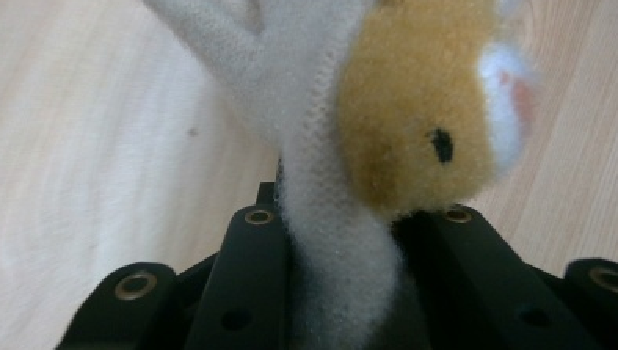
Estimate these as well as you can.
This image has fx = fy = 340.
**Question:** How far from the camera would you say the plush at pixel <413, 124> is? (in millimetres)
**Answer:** 65

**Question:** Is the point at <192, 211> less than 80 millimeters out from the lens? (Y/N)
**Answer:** N

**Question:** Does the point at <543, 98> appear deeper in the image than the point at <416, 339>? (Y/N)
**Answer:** Y

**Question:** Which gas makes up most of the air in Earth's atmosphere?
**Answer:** Nitrogen makes up most of the air in Earth's atmosphere.

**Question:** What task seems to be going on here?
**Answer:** Gripping a soft toy

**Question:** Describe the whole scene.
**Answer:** A soft toy with a tan and white fuzzy head and a pale grey knitted body is between the black jaws of a gripper. Behind it is a light surface with a wood-like grain. The picture is a little blurry.

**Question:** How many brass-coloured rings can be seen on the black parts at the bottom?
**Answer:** Four brass-coloured rings can be seen.

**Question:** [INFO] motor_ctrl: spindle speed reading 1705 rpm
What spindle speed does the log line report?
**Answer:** The log line reports a spindle speed of 1705 rpm.

